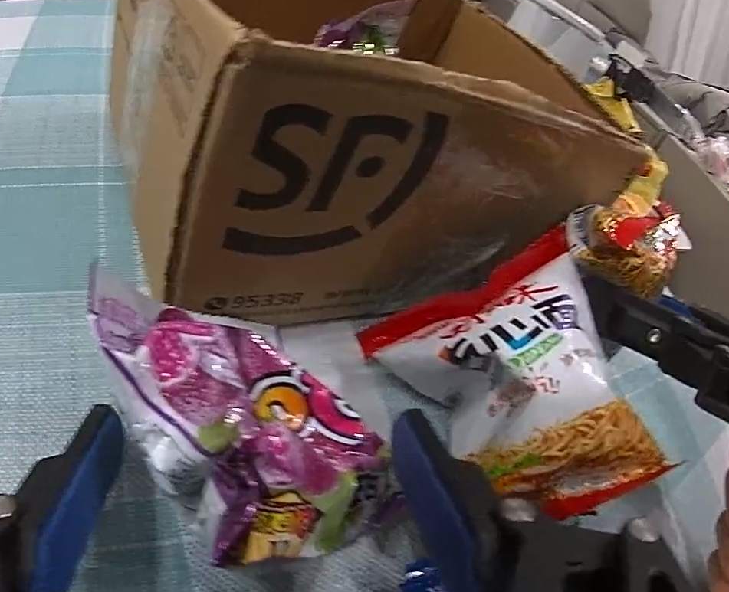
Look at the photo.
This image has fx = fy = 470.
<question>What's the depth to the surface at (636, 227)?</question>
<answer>about 178 mm</answer>
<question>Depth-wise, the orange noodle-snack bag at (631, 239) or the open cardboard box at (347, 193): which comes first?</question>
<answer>the open cardboard box</answer>
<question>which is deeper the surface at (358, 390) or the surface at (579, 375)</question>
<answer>the surface at (358, 390)</answer>
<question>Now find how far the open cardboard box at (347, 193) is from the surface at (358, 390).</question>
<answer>about 82 mm</answer>
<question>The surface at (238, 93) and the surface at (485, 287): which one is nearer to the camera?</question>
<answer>the surface at (238, 93)</answer>
